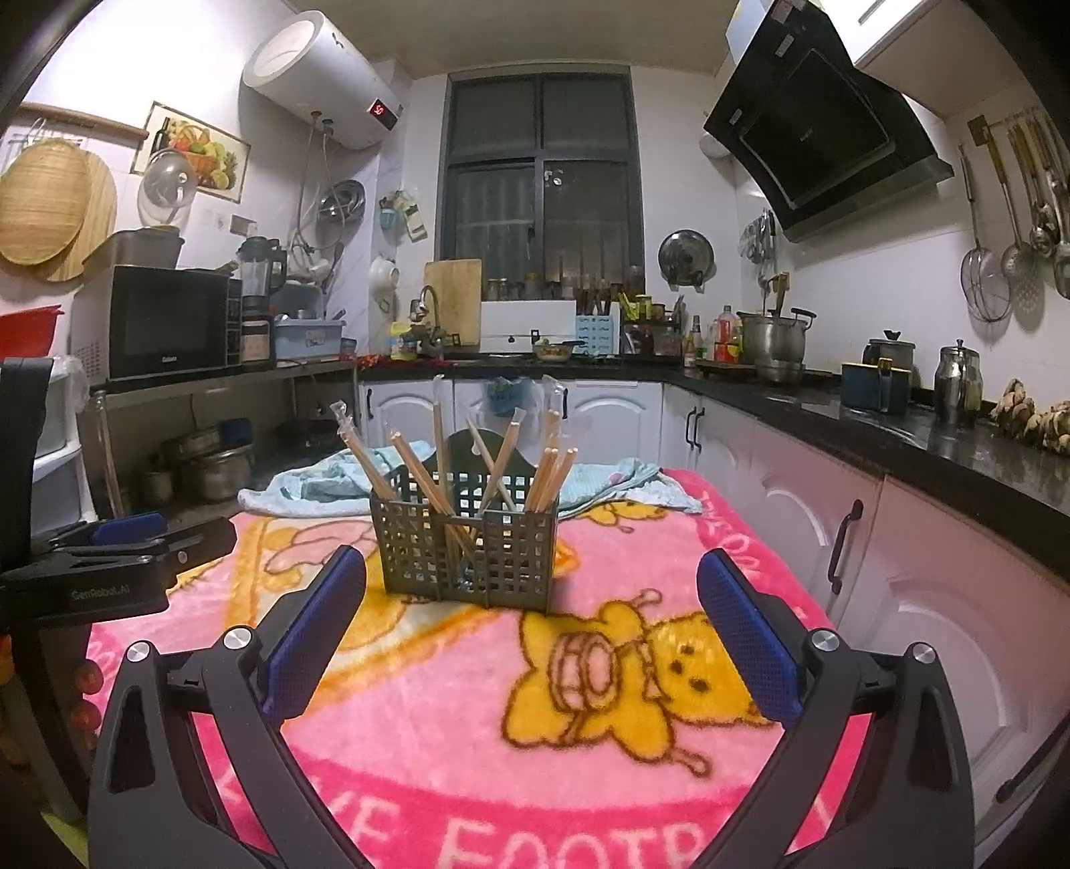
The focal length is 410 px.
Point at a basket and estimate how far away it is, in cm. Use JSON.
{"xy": [510, 565], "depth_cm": 36.7}
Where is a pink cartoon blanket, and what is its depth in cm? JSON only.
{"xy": [603, 734], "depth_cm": 22.1}
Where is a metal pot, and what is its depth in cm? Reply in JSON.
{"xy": [221, 474], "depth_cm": 90.4}
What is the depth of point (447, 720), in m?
0.23
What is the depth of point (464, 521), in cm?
35.7
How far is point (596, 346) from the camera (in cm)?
201.8
